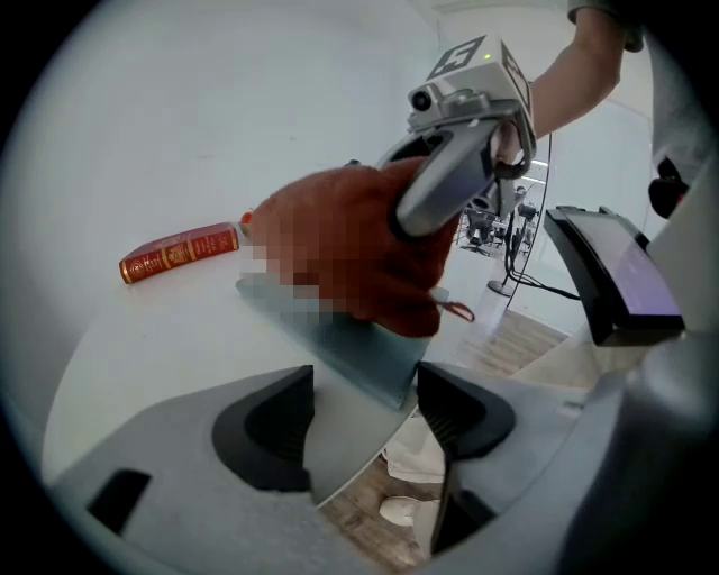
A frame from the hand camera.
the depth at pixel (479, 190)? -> 0.101 metres.
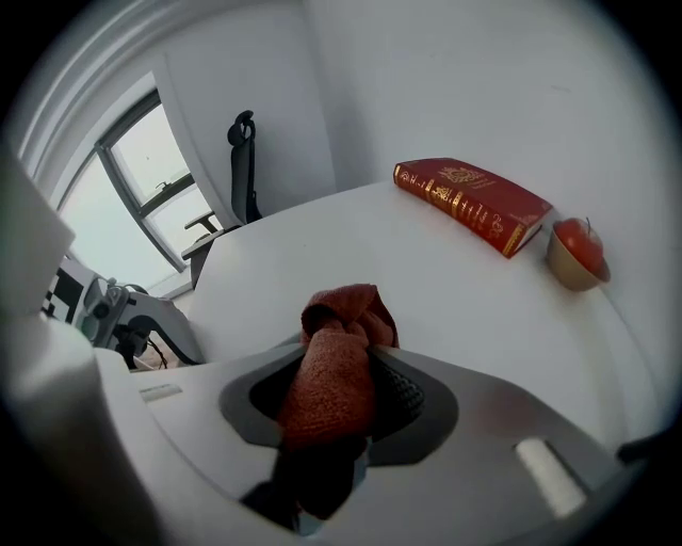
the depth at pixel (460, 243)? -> 0.189 metres.
